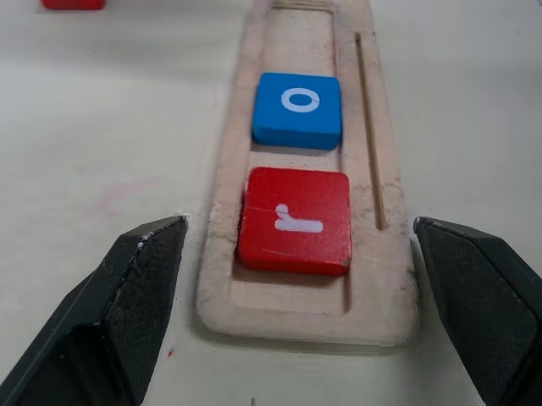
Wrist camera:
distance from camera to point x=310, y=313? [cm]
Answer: Looks like 8.8 cm.
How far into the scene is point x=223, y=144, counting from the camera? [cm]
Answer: It's roughly 12.2 cm from the lens.
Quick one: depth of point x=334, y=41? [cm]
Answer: 15.8 cm from the camera.
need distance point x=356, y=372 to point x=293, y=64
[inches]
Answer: Just about 4.9 in.
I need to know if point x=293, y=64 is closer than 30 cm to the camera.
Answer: Yes.
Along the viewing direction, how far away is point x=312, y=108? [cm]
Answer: About 12.1 cm.
